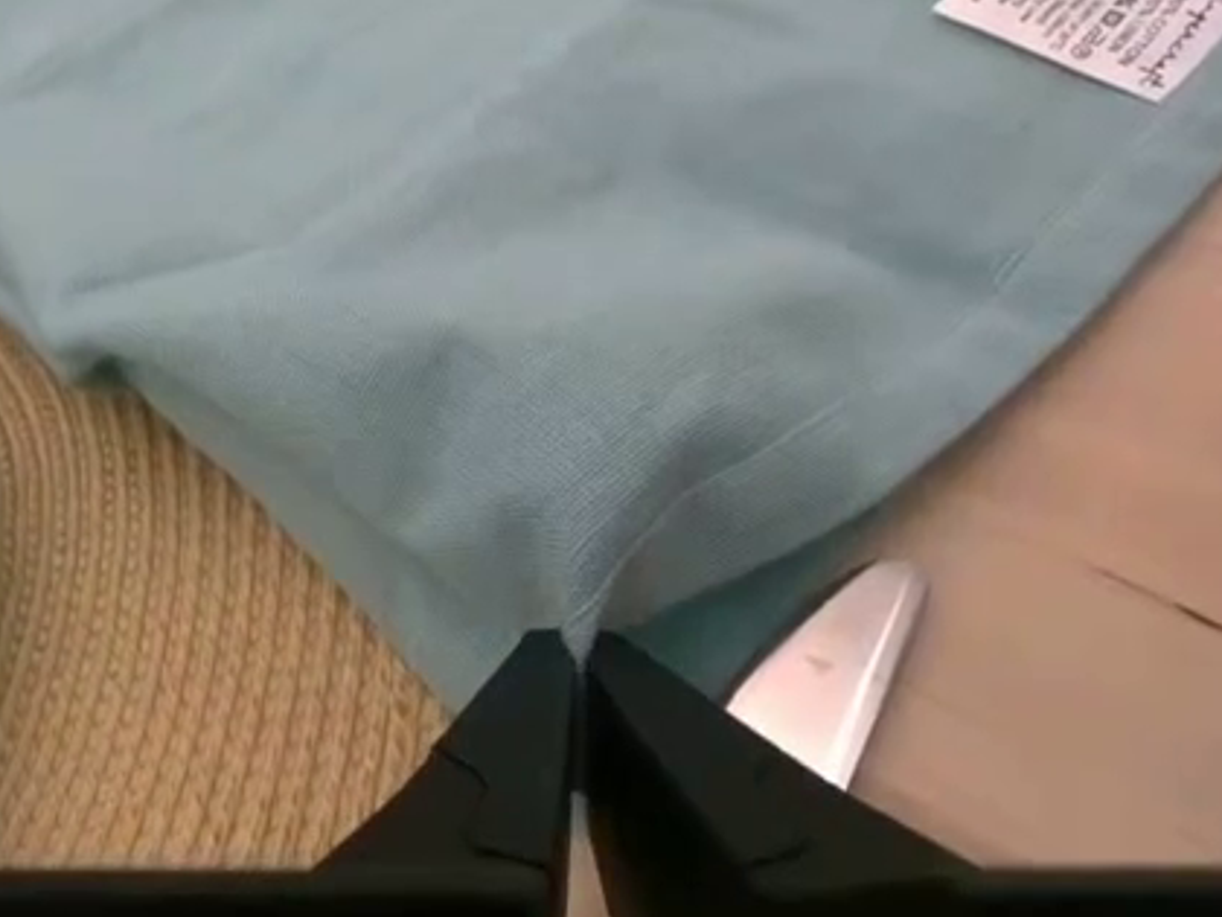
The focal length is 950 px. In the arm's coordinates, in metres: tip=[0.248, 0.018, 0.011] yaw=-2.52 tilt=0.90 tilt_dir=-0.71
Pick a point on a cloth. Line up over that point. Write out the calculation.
Cloth: pixel (574, 260)
Going straight down, the gripper lands at: (606, 722)
Gap right in the image: about 0.001 m
Gap up in the image: about 0.073 m
Image right, in the arm's axes = (cos(yaw), sin(yaw)) = (cos(-2.52), sin(-2.52)) = (-0.813, -0.582)
Image up, in the arm's axes = (-sin(yaw), cos(yaw)) = (0.582, -0.813)
Move = gap right * image right + gap up * image up = 0.001 * (-0.813, -0.582) + 0.073 * (0.582, -0.813) = (0.042, -0.060) m
New position = tip + move = (0.248, 0.018) + (0.042, -0.060) = (0.290, -0.042) m
Distance to move = sqrt(0.042^2 + (-0.060)^2) = 0.073 m
Lined up to begin with (within 0.02 m)? 0.073 >= 0.02, so no
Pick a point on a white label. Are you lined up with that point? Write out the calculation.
White label: pixel (1124, 27)
Going straight down, the gripper lands at: (606, 722)
Gap right in the image: about 0.096 m
Gap up in the image: about 0.112 m
Image right, in the arm's axes = (cos(yaw), sin(yaw)) = (cos(-2.52), sin(-2.52)) = (-0.813, -0.582)
Image up, in the arm's axes = (-sin(yaw), cos(yaw)) = (0.582, -0.813)
Move = gap right * image right + gap up * image up = 0.096 * (-0.813, -0.582) + 0.112 * (0.582, -0.813) = (-0.013, -0.147) m
New position = tip + move = (0.248, 0.018) + (-0.013, -0.147) = (0.235, -0.129) m
Distance to move = sqrt((-0.013)^2 + (-0.147)^2) = 0.148 m
Lined up (within 0.02 m)? 0.148 >= 0.02, so no
